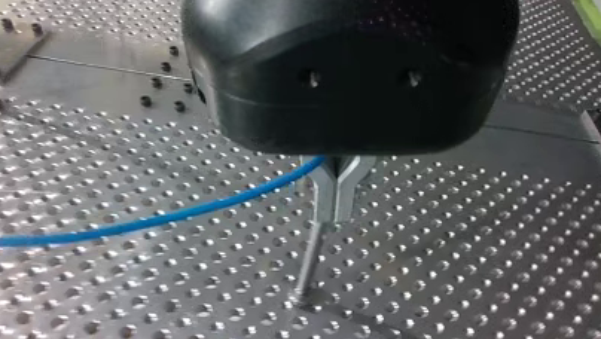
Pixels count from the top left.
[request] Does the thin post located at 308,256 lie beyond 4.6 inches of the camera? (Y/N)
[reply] Y.
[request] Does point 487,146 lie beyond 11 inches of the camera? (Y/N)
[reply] Y.
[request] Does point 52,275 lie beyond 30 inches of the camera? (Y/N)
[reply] N.
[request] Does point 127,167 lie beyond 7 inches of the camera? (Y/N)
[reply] Y.
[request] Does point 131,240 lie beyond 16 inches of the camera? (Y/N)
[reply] N.
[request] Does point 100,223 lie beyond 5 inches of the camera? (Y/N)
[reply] Y.
